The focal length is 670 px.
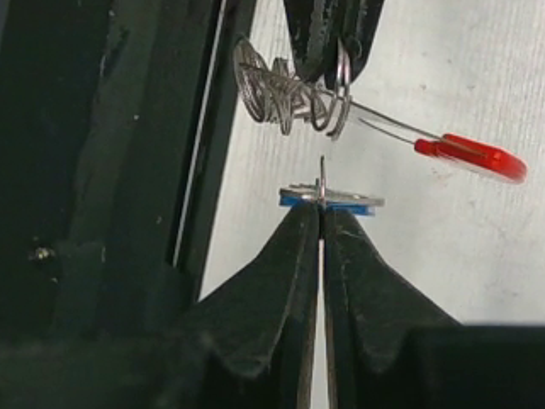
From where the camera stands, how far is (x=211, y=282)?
1.344ft

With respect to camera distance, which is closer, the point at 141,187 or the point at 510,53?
the point at 510,53

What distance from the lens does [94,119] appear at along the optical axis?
42.2 cm

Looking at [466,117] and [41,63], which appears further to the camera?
[41,63]

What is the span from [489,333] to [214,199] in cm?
38.0

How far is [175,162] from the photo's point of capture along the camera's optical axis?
41.4cm

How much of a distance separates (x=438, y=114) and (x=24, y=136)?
25.7 centimetres

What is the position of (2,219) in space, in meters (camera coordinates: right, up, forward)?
(-0.168, -0.009, 0.436)

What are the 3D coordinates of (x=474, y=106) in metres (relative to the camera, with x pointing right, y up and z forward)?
(0.116, 0.056, 0.372)

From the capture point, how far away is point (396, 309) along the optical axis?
0.290 feet

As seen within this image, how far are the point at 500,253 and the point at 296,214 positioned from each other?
0.862 ft

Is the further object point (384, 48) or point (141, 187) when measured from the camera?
point (141, 187)

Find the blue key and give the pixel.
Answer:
(330, 197)

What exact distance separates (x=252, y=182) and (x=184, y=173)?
4.3cm

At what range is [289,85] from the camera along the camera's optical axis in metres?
0.16

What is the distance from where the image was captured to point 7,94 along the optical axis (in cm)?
43.4

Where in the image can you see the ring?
[338,100]

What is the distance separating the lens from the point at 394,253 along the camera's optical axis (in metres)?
0.38

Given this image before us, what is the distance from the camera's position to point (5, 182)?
435 mm
